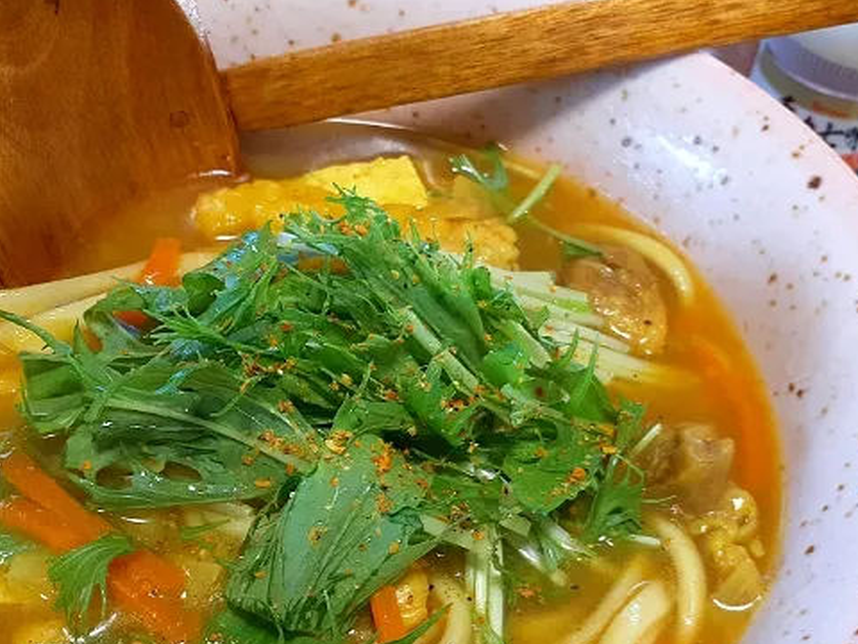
[request] What is the longest dimension of the fried tofu piece at x=306, y=195?
[A] 33mm [B] 53mm [C] 86mm [D] 20mm
[reply] [B]
[request] What depth would a depth sensor at the camera report for the fried tofu piece at x=306, y=195?
[A] 83mm [B] 163mm [C] 319mm [D] 626mm
[reply] [C]
[request] Can you tell how far the mizuna greens at x=326, y=462 is from the camera?
[A] 537mm [B] 248mm
[reply] [B]
